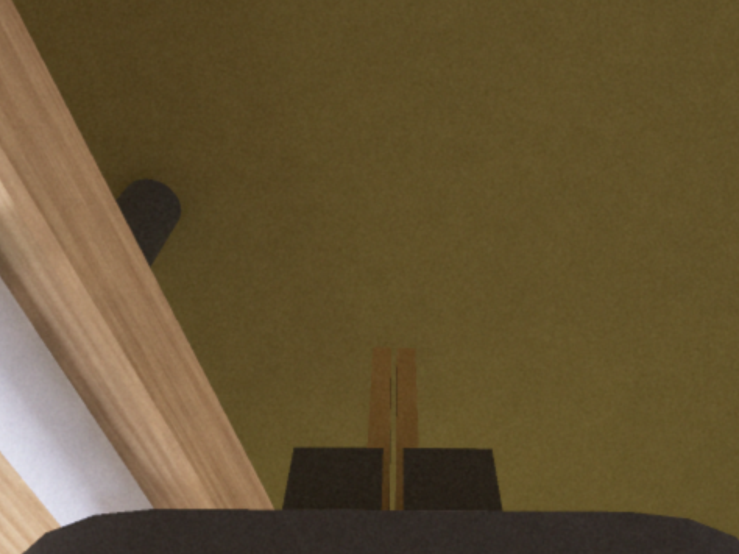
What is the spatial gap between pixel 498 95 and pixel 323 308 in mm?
458

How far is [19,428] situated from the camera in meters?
0.11

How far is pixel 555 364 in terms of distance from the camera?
115.2cm

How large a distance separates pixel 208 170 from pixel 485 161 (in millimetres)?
426

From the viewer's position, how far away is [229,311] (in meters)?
1.09

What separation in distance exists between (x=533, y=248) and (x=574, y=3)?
0.37 metres

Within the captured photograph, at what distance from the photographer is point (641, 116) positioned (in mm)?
909

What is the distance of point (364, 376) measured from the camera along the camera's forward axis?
3.836ft

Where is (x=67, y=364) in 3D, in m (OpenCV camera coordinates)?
(-0.061, 0.018, 0.127)

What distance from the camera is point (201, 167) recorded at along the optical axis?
3.141ft

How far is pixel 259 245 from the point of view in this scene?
1.03 meters

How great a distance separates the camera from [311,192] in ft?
3.20

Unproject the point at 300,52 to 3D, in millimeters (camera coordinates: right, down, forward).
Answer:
(-95, -310, 870)

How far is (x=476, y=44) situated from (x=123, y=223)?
2.661 ft

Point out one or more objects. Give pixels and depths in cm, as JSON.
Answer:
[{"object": "marker", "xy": [7, 373], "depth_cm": 11.0}]
